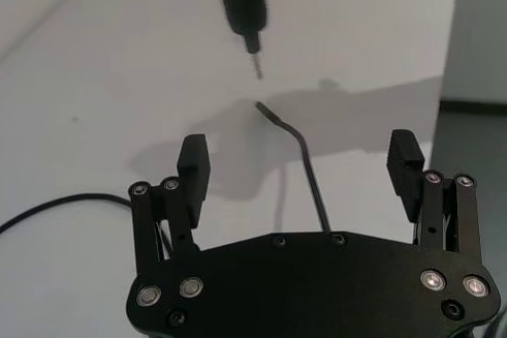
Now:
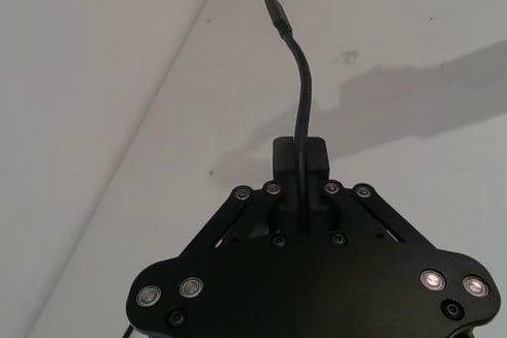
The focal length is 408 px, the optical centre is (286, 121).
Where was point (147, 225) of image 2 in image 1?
[21, 156]
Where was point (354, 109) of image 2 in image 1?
[260, 89]
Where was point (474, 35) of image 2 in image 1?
[373, 55]
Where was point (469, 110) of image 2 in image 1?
[355, 110]
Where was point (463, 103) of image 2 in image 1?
[351, 104]
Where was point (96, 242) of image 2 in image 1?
out of view
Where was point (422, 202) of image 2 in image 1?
[300, 174]
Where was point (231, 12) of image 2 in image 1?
out of view
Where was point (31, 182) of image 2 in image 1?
out of view
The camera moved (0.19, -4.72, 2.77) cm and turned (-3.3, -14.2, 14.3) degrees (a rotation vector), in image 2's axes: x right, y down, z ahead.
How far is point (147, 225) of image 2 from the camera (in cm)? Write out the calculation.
Match in image 1: (21, 156)
Lens distortion: small
With the camera's turn undone = (21, 156) rotated by (3.3, 14.2, -14.3) degrees = (159, 175)
Shift in y = 175 - 225 = -50 px
Pixels from centre = 175 - 121 = 54 px
Depth = (focal length × move down - pixels from centre × move ahead) / shift = (408 × (-4.72) - 54 × 2.77) / (-50) = (-1925.76 - 149.58) / (-50) = -2075.34 / (-50) = 41.5 cm
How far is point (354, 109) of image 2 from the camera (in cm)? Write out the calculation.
Match in image 1: (260, 89)
Lens distortion: small
With the camera's turn undone = (260, 89) rotated by (3.3, 14.2, -14.3) degrees = (351, 60)
Shift in y = 60 - 109 = -49 px
Pixels from centre = 60 - 121 = -61 px
Depth = (focal length × move down - pixels from centre × move ahead) / shift = (408 × (-4.72) - (-61) × 2.77) / (-49) = (-1925.76 - (-168.97)) / (-49) = -1756.79 / (-49) = 35.9 cm
